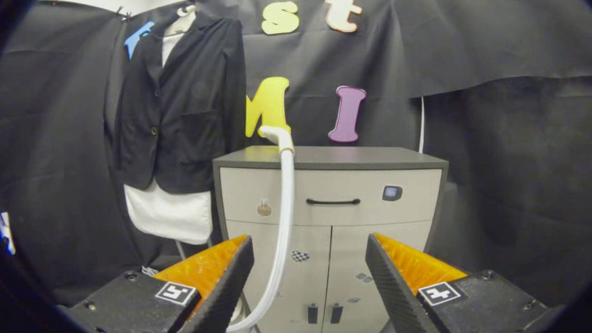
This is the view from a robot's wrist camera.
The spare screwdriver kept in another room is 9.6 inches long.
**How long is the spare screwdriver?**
9.6 inches.

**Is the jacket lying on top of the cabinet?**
No, the jacket is hanging up to the left of the cabinet.

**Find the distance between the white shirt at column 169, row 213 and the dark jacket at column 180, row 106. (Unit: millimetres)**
342

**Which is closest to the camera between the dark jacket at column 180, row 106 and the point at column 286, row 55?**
dark jacket at column 180, row 106

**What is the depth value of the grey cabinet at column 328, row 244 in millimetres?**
507

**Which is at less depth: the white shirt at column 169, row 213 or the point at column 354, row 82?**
white shirt at column 169, row 213

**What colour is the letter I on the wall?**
Purple.

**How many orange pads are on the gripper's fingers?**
There are two orange pads.

